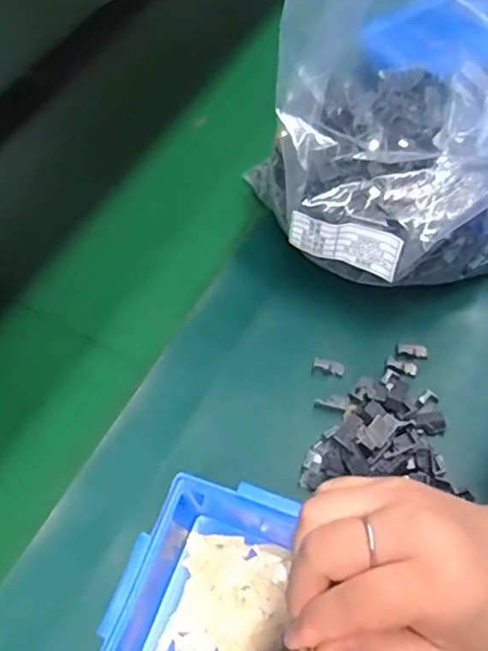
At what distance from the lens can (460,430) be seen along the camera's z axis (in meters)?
0.394

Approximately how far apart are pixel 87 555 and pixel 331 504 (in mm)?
179

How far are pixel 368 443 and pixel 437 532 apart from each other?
12.9 cm

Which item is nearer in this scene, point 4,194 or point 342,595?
point 342,595

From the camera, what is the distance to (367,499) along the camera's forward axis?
26.8 centimetres

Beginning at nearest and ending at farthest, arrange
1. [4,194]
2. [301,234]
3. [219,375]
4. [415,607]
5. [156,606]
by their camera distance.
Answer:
[415,607], [156,606], [301,234], [219,375], [4,194]

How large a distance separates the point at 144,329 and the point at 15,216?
0.784 feet

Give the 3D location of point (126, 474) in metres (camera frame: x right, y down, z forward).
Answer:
(-0.077, 0.096, 0.390)

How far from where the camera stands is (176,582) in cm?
35.5

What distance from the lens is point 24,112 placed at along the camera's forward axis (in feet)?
1.929

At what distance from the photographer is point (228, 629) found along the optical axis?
338 mm

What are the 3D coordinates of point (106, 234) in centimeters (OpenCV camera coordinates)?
(-12.6, -8.4, 53.2)

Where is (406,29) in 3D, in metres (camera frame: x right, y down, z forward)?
(0.115, -0.211, 0.407)

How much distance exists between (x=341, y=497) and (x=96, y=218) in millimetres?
385

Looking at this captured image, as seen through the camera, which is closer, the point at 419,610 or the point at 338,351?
the point at 419,610

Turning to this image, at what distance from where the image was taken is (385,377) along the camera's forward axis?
40.9 centimetres

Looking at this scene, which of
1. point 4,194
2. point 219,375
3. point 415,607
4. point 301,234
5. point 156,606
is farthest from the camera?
point 4,194

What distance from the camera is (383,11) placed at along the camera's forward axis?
41.2 centimetres

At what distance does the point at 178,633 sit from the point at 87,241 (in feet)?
1.093

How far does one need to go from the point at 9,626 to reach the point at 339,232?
11.99 inches

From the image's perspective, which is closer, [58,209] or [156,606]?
[156,606]

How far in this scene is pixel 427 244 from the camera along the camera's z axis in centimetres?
34.9

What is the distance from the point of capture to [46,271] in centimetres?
51.7
